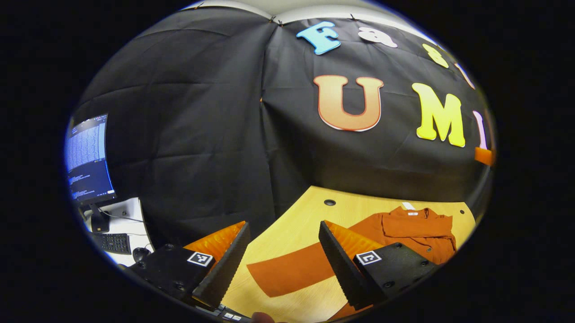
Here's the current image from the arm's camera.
> What is the distance between the camera and the pale wooden table at x=305, y=215, in cm?
Depth: 50.3 centimetres.
> What is the distance between the camera and the black cloth wall at x=202, y=125, in cm?
Depth: 55.2 centimetres.
> What is the distance between the camera and pixel x=388, y=198, in cm?
Depth: 57.0 centimetres.
> What is the distance between the camera and pixel x=260, y=174, in cm?
Depth: 74.0 centimetres.
> What is the distance between the camera and pixel x=400, y=164, in cm?
Depth: 48.5 centimetres.
